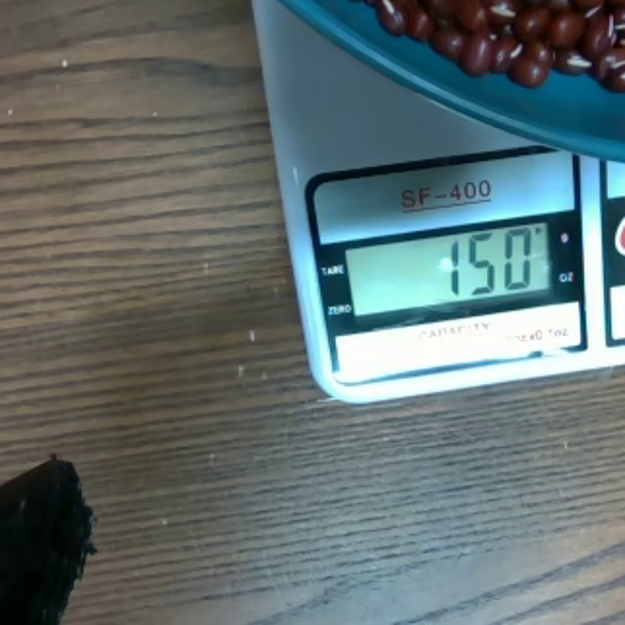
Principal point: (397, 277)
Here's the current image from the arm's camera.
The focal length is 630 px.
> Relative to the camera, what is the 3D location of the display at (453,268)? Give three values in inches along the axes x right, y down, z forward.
(0.6, -0.1, 6.4)
